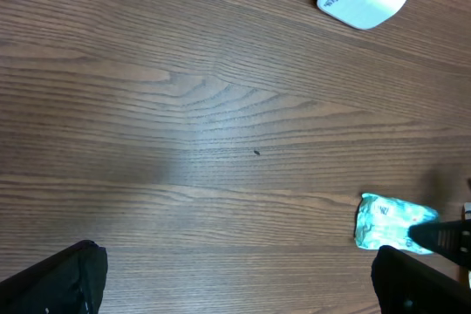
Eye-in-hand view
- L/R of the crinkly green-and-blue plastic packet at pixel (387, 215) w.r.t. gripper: right
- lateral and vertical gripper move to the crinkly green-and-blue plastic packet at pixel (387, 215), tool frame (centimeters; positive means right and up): (21, -17)
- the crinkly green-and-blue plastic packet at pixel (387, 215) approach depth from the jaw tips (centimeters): 25
